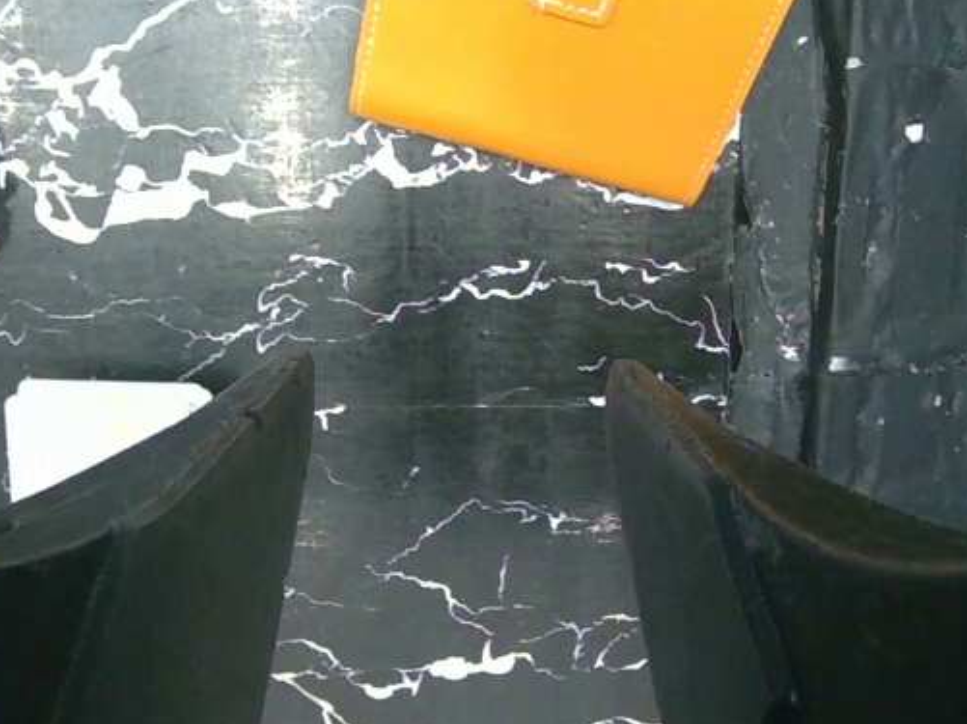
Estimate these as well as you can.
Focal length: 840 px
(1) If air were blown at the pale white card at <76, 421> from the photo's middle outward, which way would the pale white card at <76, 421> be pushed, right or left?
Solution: Left
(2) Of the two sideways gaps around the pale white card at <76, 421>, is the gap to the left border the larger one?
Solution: No
